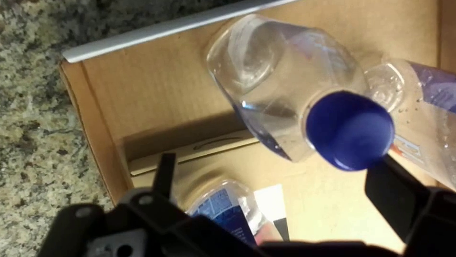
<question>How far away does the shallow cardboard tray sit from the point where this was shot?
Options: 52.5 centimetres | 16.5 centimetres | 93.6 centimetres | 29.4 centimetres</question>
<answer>29.4 centimetres</answer>
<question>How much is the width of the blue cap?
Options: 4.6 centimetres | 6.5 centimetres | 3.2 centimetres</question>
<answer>3.2 centimetres</answer>
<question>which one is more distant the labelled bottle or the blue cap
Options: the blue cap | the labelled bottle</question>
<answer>the labelled bottle</answer>
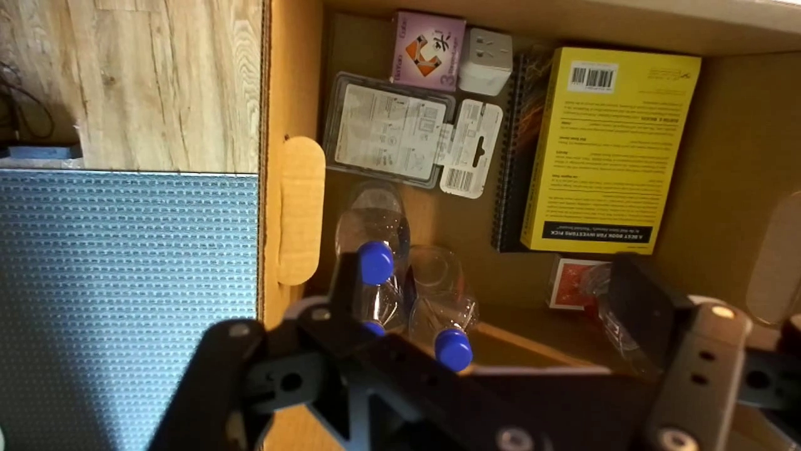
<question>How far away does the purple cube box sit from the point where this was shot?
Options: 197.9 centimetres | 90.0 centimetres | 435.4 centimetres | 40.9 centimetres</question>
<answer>40.9 centimetres</answer>
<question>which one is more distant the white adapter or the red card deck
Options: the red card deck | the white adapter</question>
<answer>the red card deck</answer>
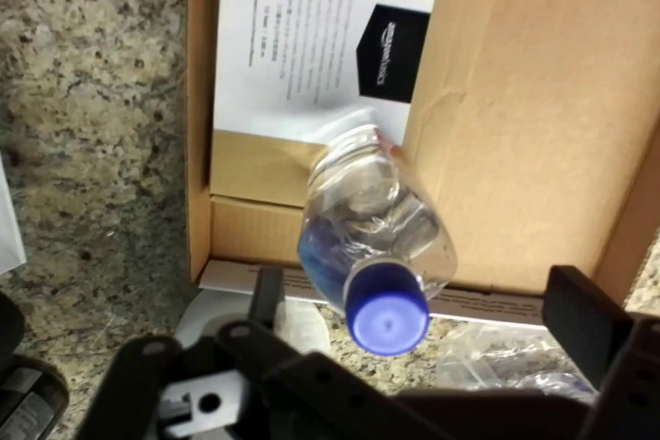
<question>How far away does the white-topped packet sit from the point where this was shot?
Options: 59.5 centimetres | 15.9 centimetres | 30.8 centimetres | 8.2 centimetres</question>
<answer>30.8 centimetres</answer>
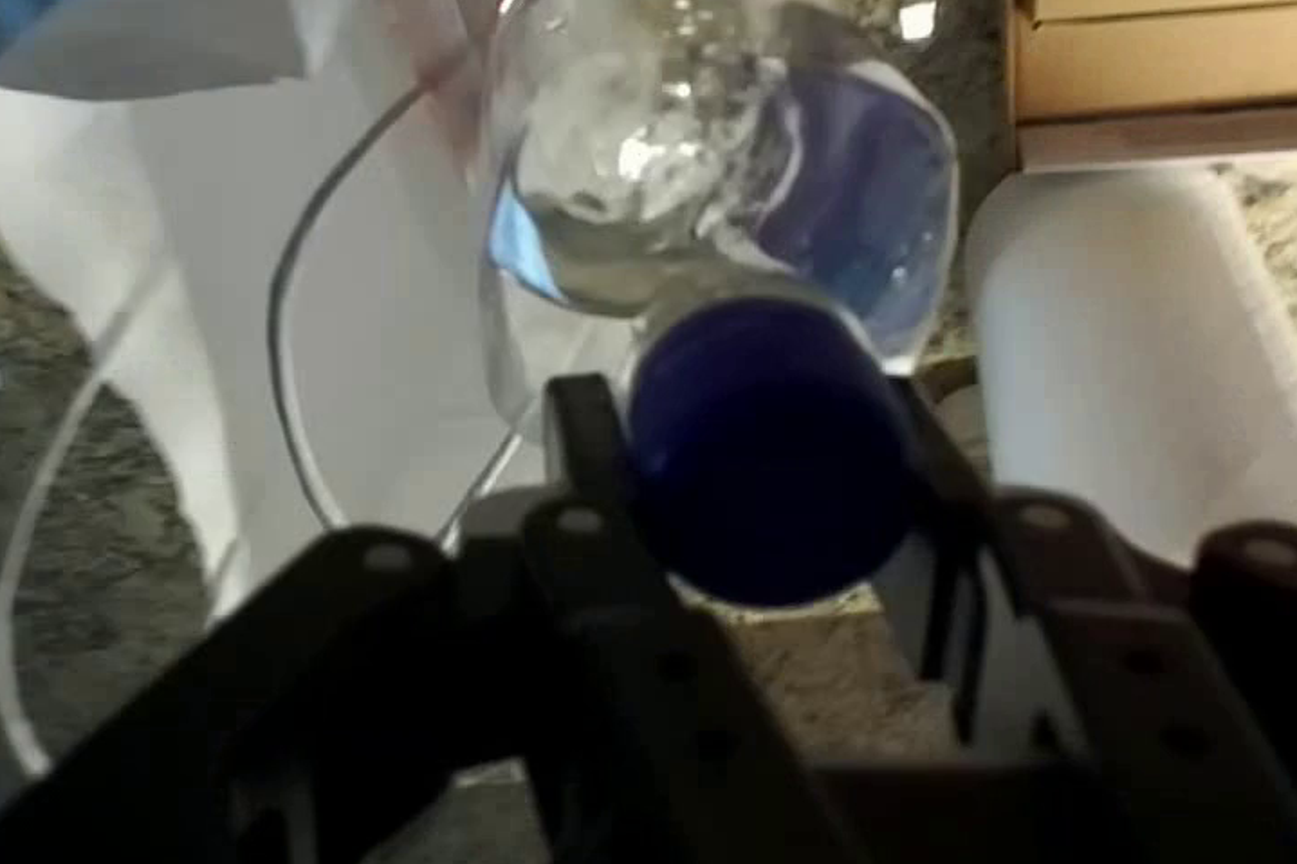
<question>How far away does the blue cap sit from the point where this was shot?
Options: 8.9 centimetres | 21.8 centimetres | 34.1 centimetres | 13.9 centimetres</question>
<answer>13.9 centimetres</answer>
